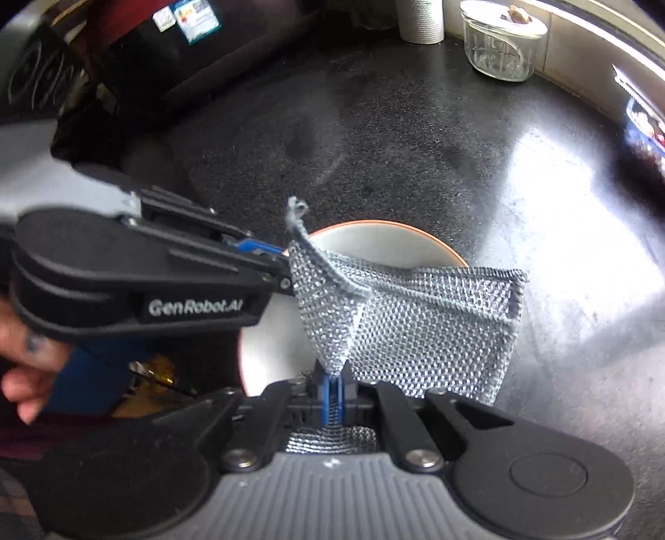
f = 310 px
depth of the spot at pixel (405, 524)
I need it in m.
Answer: 0.04 m
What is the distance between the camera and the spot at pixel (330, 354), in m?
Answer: 0.11 m
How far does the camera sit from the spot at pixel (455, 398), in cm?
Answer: 8 cm
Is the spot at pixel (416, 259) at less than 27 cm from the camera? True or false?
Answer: true
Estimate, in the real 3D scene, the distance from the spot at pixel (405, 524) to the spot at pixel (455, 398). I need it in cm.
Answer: 5 cm
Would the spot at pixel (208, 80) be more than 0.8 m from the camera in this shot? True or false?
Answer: false
